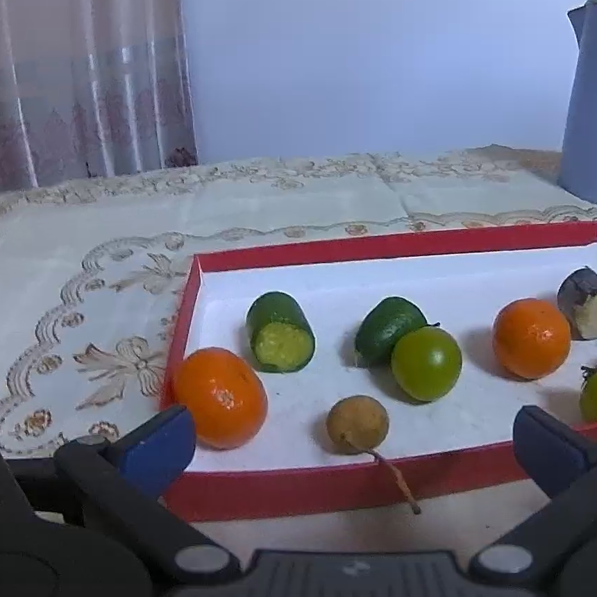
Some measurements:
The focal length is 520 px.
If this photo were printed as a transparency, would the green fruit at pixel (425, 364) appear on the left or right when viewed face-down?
left
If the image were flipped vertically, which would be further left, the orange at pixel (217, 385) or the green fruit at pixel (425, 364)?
the orange
